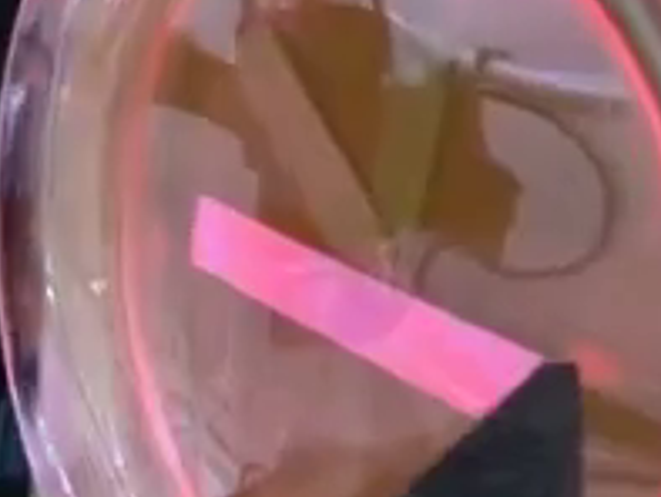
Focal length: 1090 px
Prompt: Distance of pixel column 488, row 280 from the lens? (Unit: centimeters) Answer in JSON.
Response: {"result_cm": 14.4}

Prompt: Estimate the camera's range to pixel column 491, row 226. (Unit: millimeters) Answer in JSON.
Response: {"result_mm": 142}

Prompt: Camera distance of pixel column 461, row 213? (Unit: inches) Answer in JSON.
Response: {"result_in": 5.7}

